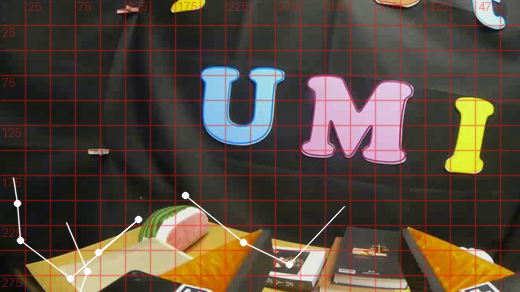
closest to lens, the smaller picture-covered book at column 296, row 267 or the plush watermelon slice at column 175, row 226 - The smaller picture-covered book.
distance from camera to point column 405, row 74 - 29.5 in.
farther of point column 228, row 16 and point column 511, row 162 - Point column 228, row 16.
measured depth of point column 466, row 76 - 26.3 in.
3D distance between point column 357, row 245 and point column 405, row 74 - 26.1 in.
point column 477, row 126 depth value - 26.6 in.
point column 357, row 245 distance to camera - 23.2 in.
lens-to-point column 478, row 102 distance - 26.1 in.
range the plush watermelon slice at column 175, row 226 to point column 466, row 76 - 43.9 in.
